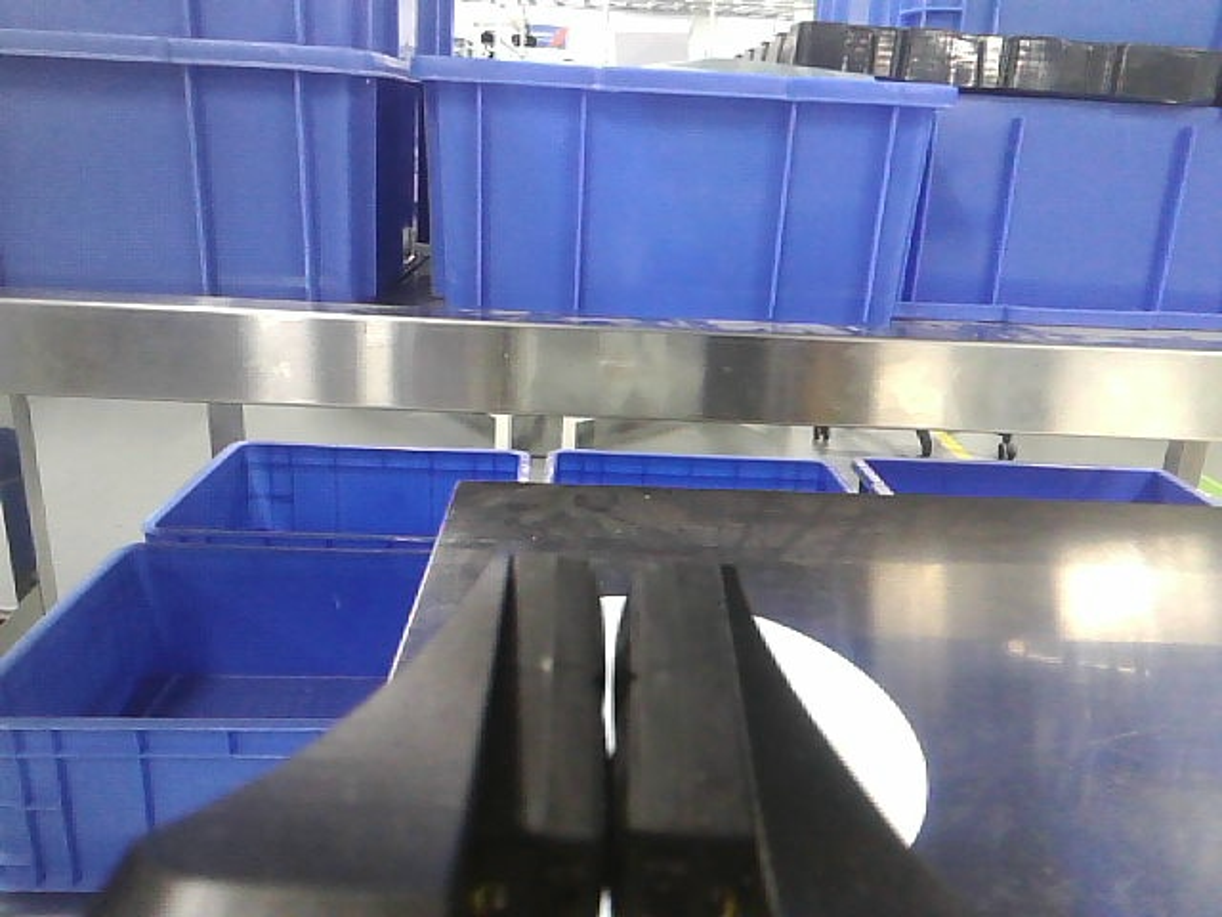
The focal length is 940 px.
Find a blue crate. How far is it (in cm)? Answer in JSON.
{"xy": [172, 163], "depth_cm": 60.5}
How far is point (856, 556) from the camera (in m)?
0.540
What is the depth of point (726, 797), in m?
0.076
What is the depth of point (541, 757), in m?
0.086
